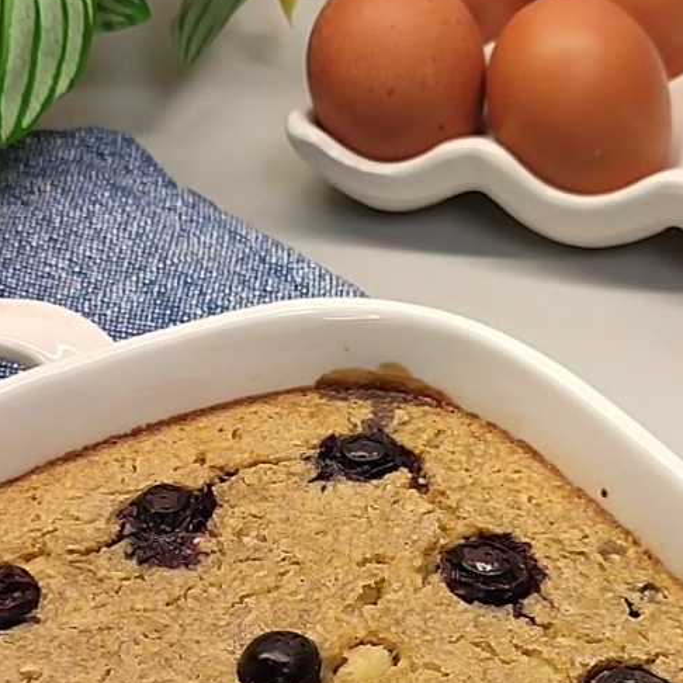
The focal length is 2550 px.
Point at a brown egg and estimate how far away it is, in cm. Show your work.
Pixel: (581, 94)
Opposite edges: (529, 6), (630, 181)
Span in pixels = √((630 − 529)² + (181 − 6)²) = 202 px
Actual span ≈ 4.8 cm
Depth = focal length × actual span / span in pixels = 2550 × 4.8 / 202 = 60.6 cm
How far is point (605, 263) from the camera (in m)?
0.640
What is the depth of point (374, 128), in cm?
62.3
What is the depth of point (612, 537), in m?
0.502
